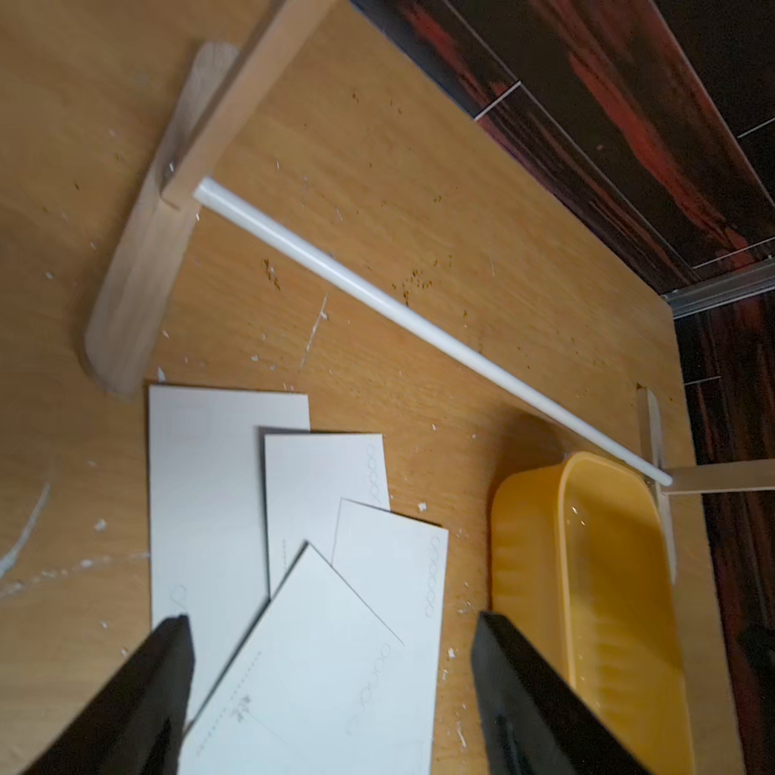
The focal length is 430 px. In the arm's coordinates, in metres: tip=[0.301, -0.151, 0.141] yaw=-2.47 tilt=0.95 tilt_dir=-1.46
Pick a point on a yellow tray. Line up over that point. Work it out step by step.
Yellow tray: at (549, 539)
Spot straight below the gripper: (325, 638)
Error right in the picture ≈ 0.228 m
Error up in the picture ≈ 0.017 m
Picture right, in the arm's axes = (cos(yaw), sin(yaw)) = (cos(-2.47), sin(-2.47)) = (-0.783, -0.622)
Picture up, in the arm's axes = (-sin(yaw), cos(yaw)) = (0.622, -0.783)
Move = error right × picture right + error up × picture up = 0.228 × (-0.783, -0.622) + 0.017 × (0.622, -0.783) = (-0.168, -0.155) m
Target = tip + move = (0.301, -0.151) + (-0.168, -0.155) = (0.133, -0.306) m
Distance to move = √((-0.168)² + (-0.155)²) = 0.229 m
Lined up before the move (within 0.02 m)? 0.229 ≥ 0.02, so no
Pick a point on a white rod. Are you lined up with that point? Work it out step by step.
White rod: at (213, 195)
Spot straight below the gripper: (325, 638)
Error right in the picture ≈ 0.009 m, ignoring height (the point only appears left of the landing spot because of the viewpoint)
Error up in the picture ≈ 0.193 m
Picture right, in the arm's axes = (cos(yaw), sin(yaw)) = (cos(-2.47), sin(-2.47)) = (-0.783, -0.622)
Picture up, in the arm's axes = (-sin(yaw), cos(yaw)) = (0.622, -0.783)
Move = error right × picture right + error up × picture up = 0.009 × (-0.783, -0.622) + 0.193 × (0.622, -0.783) = (0.113, -0.157) m
Target = tip + move = (0.301, -0.151) + (0.113, -0.157) = (0.414, -0.308) m
Distance to move = √(0.113² + (-0.157)²) = 0.193 m
Lined up (within 0.02 m)? 0.193 ≥ 0.02, so no
